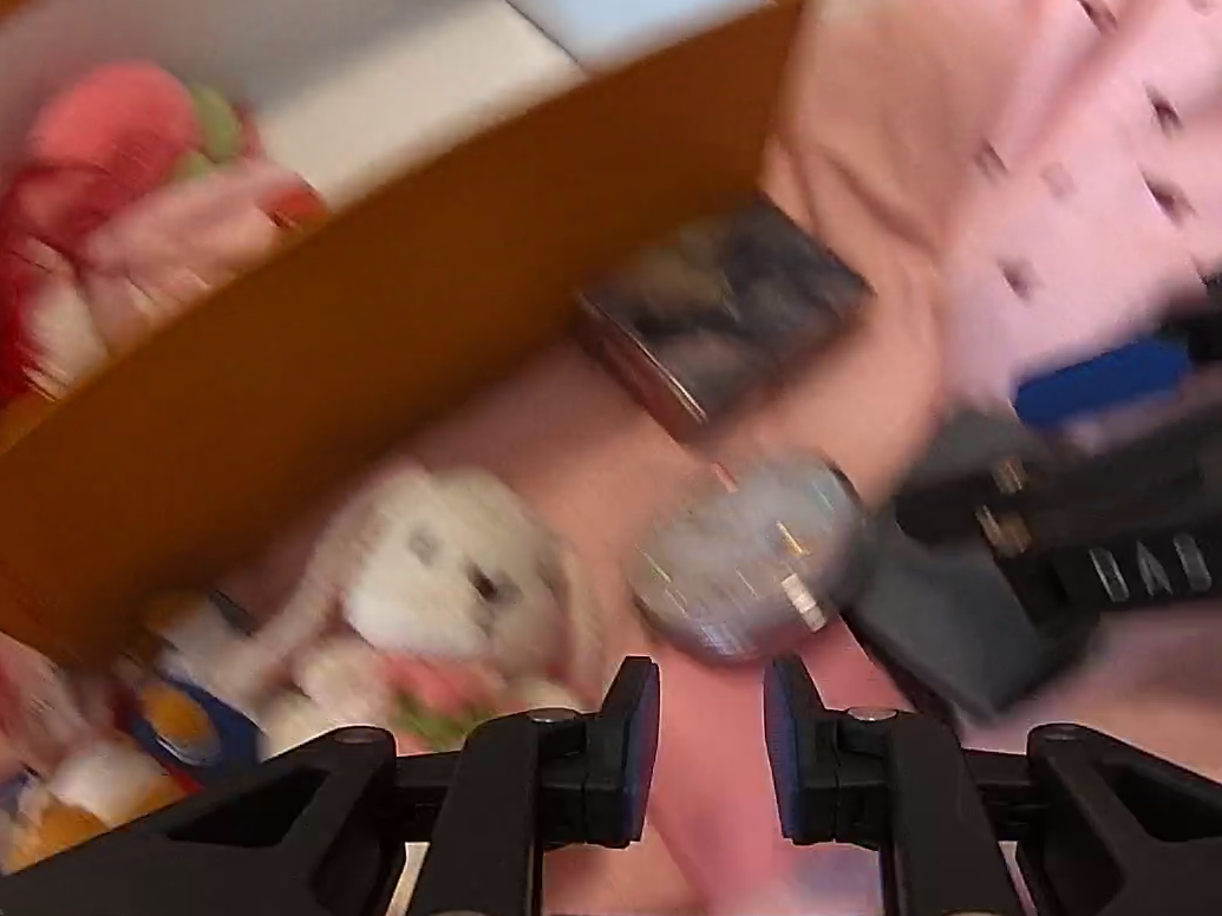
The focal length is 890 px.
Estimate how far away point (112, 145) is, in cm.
25.0
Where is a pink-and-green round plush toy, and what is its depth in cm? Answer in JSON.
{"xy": [125, 117], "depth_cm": 25.5}
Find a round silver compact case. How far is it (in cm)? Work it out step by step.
Position in the image: (751, 555)
Endpoints: (665, 638), (850, 484)
Size in the image = sqrt((850 - 665)^2 + (638 - 484)^2) = 241 px
Actual size: about 6.8 cm
Distance = focal length * actual size / size in the image = 890 * 6.8 / 241 = 25.1 cm
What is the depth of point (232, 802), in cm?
7.5
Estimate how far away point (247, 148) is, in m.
0.322
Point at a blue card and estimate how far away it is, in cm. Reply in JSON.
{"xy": [112, 778], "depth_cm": 16.6}
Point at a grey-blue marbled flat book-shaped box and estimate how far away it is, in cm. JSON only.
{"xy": [727, 318], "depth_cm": 28.6}
